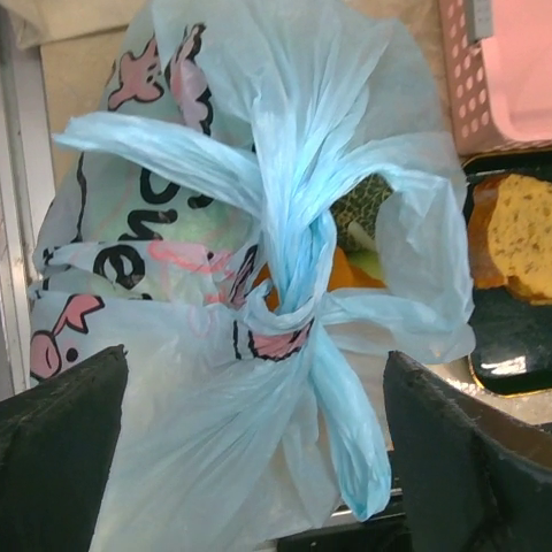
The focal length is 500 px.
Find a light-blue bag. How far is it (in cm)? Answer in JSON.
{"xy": [286, 79], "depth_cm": 17.5}
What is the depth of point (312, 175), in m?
0.17
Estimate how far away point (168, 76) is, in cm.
20.4
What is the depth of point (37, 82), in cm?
35.9
